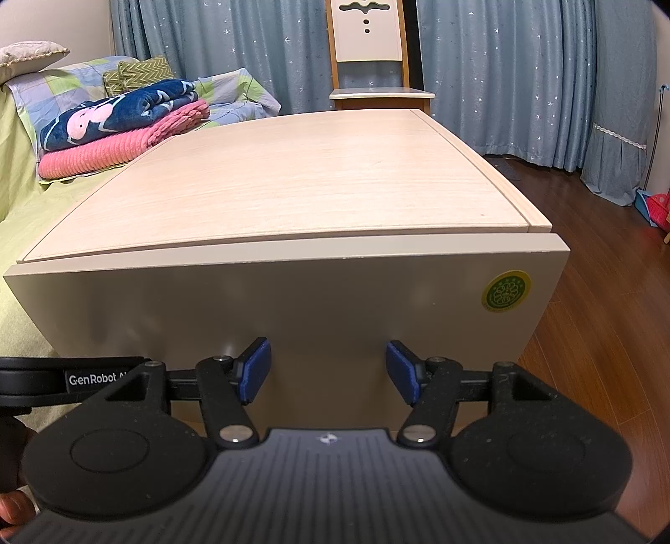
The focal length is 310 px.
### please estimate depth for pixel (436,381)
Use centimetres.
7.8 cm or so.

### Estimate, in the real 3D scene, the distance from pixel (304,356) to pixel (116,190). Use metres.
They're about 0.202 m apart.

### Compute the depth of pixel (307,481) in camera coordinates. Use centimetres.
4.4 cm or so.

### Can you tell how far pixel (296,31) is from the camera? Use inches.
I'd say 42.2 in.

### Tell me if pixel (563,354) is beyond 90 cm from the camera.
no

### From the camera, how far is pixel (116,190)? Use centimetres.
I'd estimate 20.2 cm.

